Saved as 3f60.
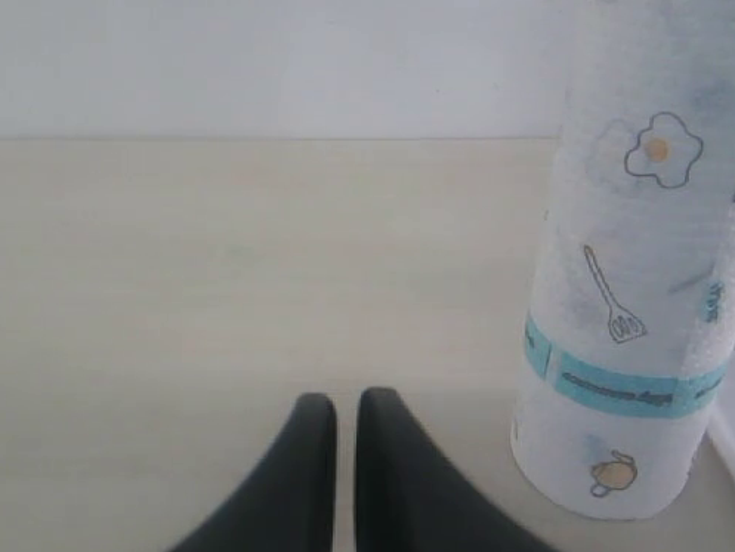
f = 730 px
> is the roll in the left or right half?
right
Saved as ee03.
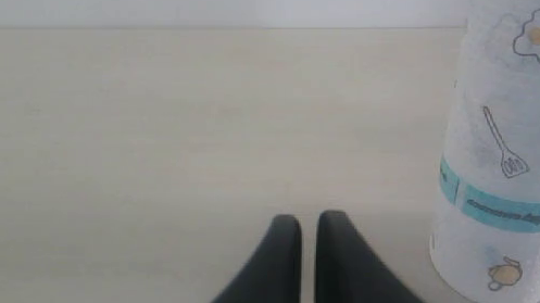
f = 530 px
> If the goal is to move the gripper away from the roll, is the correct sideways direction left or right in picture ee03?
left
